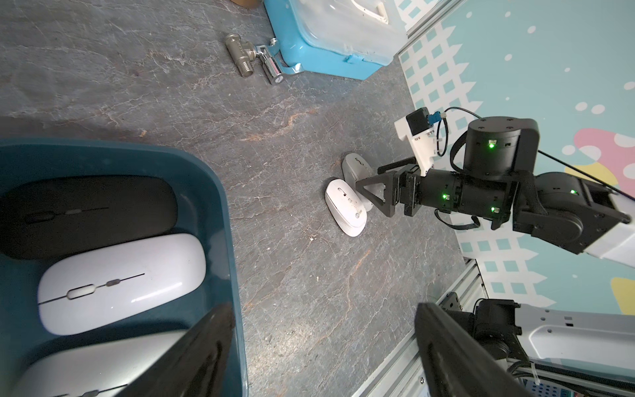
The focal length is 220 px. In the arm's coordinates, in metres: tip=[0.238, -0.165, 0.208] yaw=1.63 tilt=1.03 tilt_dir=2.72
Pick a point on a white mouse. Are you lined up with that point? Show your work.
White mouse: at (109, 283)
Spot straight below the gripper: (210, 302)
Offset right in the picture ≈ -0.084 m
Offset up in the picture ≈ 0.017 m
Picture right, in the arm's axes = (cos(yaw), sin(yaw)) = (cos(1.63), sin(1.63)) = (-0.059, 0.998)
Picture up, in the arm's axes = (-sin(yaw), cos(yaw)) = (-0.998, -0.059)
Move = offset right × picture right + offset up × picture up = -0.084 × (-0.059, 0.998) + 0.017 × (-0.998, -0.059) = (-0.012, -0.085) m
Target = tip + move = (0.238, -0.165) + (-0.012, -0.085) = (0.226, -0.250) m
Length of the move = √((-0.012)² + (-0.085)²) = 0.086 m
Lined up (within 0.02 m)? 0.086 ≥ 0.02, so no
